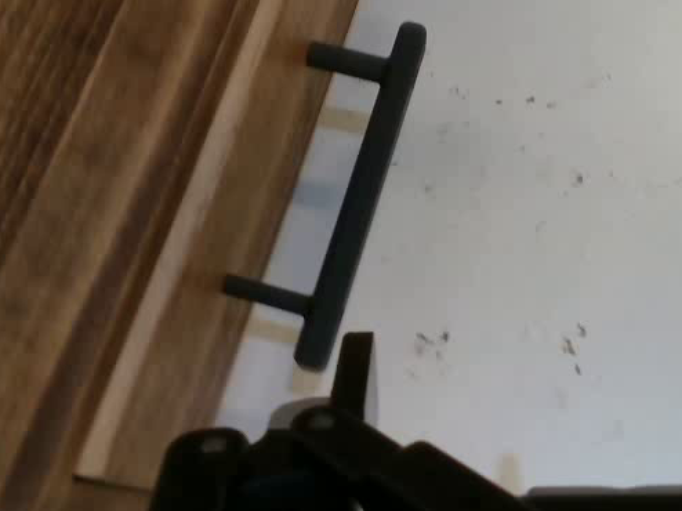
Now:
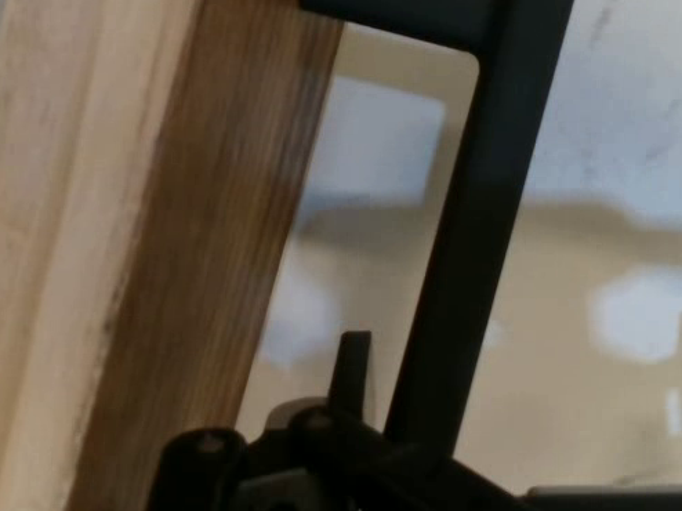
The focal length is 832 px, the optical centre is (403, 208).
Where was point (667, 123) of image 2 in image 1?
out of view
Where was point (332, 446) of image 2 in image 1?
on the gripper
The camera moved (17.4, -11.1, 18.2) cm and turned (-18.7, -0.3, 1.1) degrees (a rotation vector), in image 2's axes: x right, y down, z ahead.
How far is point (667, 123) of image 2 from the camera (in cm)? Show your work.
In image 1: out of view, so can't triangulate
Depth by eye: about 23.5 cm
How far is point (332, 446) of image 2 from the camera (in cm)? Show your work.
In image 1: it moves with the camera, so can't triangulate
Depth by eye: about 11.9 cm
